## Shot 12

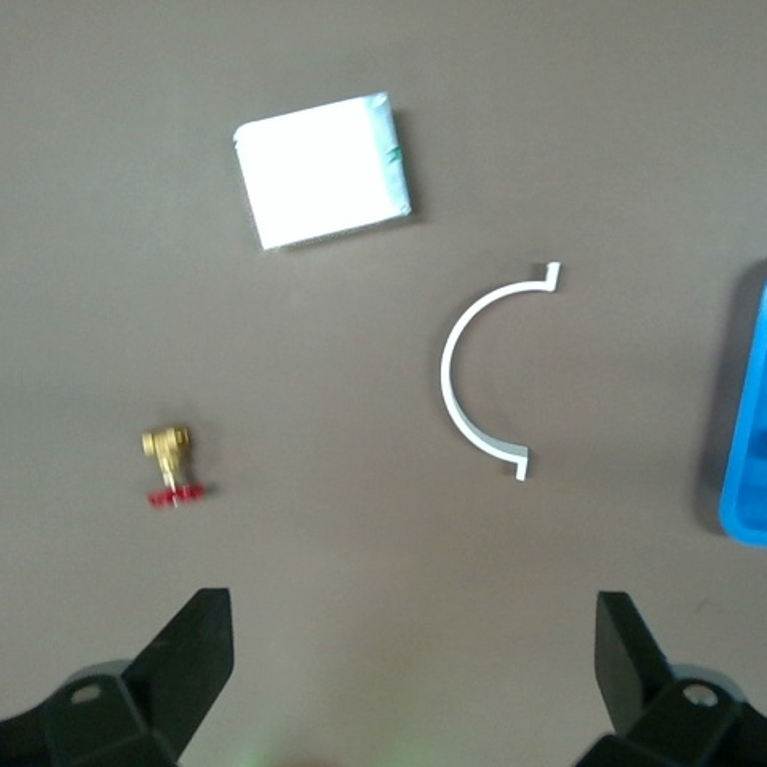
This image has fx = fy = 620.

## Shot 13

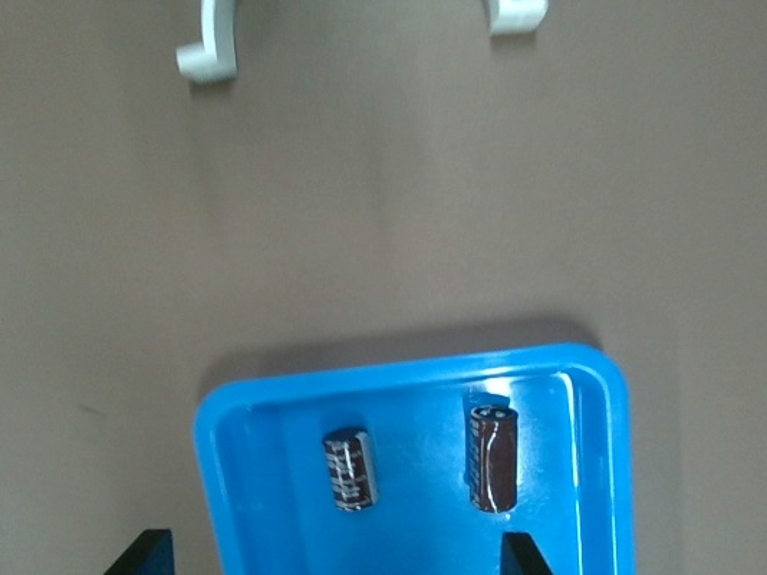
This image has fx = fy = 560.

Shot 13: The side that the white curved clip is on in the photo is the left.
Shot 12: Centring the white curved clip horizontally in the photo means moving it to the left.
